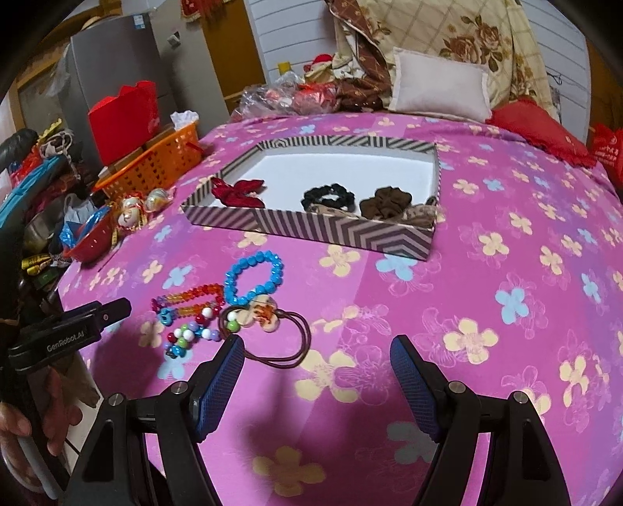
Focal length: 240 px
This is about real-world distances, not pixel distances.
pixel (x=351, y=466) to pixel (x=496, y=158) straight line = 53 cm.
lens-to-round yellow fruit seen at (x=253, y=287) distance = Can't see any round yellow fruit.
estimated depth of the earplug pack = Not in this picture.
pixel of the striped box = (x=311, y=228)
